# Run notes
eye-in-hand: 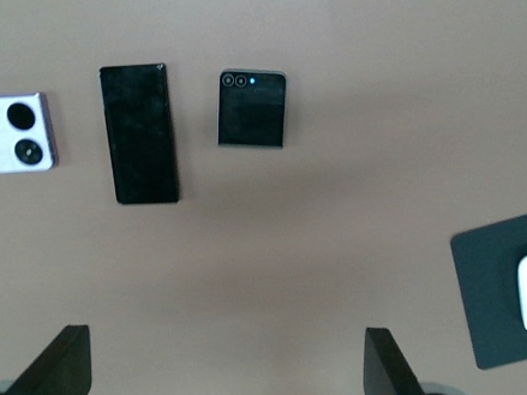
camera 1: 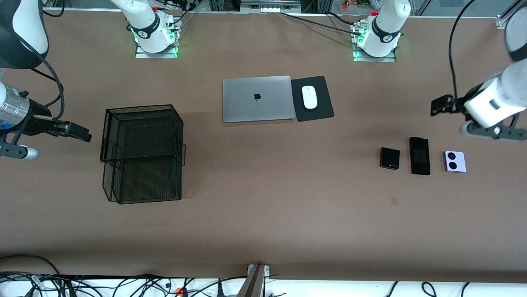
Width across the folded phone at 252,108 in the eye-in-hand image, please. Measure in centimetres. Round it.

7 centimeters

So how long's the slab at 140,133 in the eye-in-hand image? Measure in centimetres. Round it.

16 centimeters

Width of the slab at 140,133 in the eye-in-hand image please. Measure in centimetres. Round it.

7 centimeters

